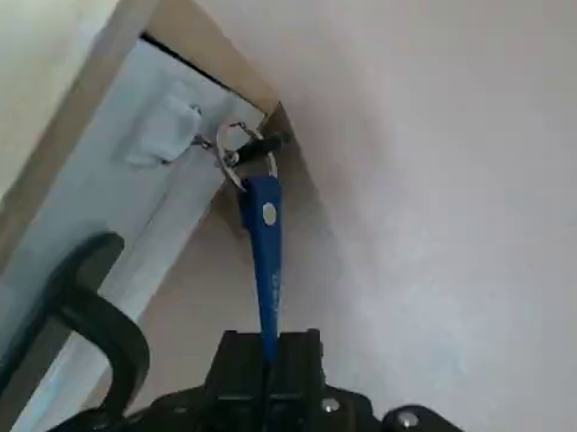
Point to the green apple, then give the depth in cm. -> not in frame
is there a small white hook here
Write 1 for yes and 0 for no. -> 1
What's the camera's distance to pixel <542, 201>? -> approx. 27.2 centimeters
Find the depth of pixel <467, 287>. -> approx. 28.3 centimeters
